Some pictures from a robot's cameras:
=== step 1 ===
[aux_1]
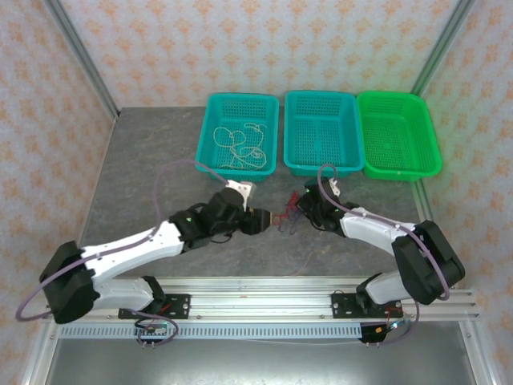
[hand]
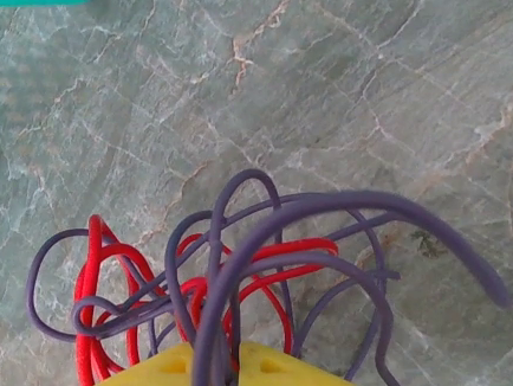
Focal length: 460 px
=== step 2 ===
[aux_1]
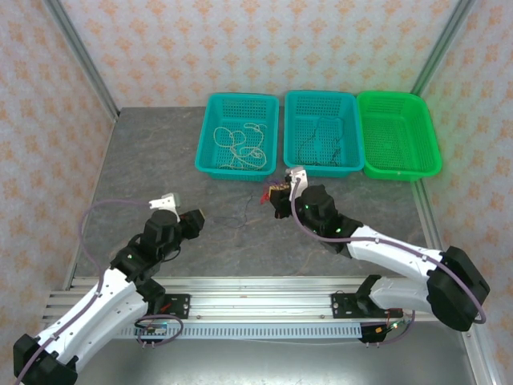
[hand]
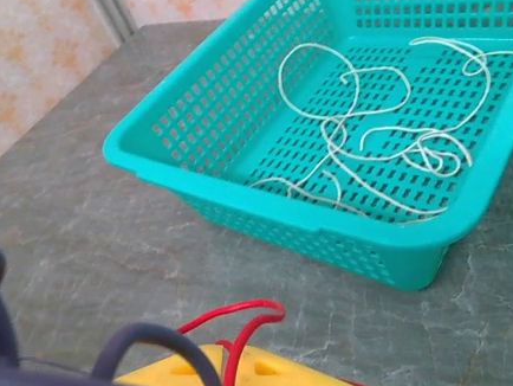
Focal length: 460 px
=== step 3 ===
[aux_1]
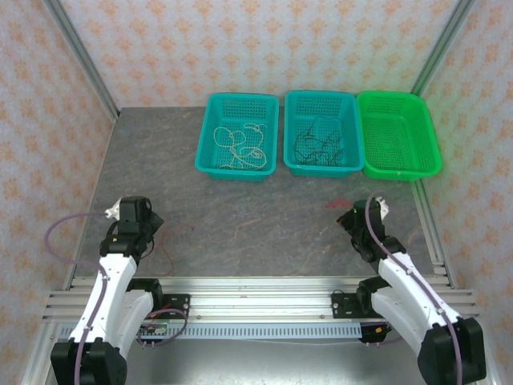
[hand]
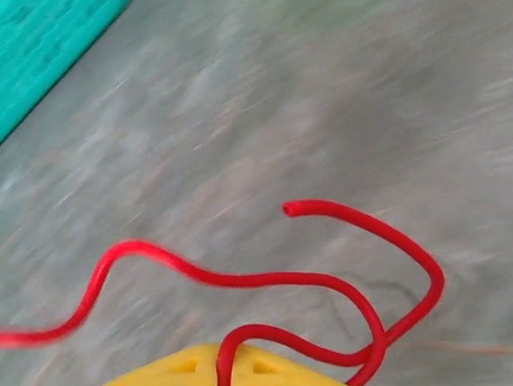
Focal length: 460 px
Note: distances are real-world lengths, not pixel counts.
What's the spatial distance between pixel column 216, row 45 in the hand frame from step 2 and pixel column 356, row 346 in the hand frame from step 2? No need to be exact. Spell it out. two hundred sixty-eight millimetres
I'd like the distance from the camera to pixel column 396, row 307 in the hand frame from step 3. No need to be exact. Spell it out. one hundred forty-four millimetres
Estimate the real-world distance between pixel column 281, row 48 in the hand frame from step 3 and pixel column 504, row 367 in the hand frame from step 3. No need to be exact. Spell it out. one hundred twenty-nine millimetres
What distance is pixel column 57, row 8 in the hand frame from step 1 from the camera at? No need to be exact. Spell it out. one hundred eighty-one millimetres
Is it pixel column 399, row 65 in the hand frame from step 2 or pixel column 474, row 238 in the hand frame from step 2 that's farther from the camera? pixel column 399, row 65 in the hand frame from step 2
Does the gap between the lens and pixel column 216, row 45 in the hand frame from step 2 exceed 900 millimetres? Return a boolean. false
